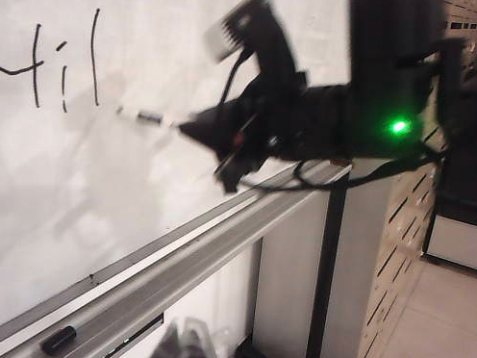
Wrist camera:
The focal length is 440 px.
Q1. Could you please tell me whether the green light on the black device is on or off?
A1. The green light is on.

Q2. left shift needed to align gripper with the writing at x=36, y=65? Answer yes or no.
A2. Yes

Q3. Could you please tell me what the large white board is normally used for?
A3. Writing and drawing with markers

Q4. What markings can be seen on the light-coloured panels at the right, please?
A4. Rows of short, dark slots

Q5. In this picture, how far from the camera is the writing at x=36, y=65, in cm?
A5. 37.3 cm

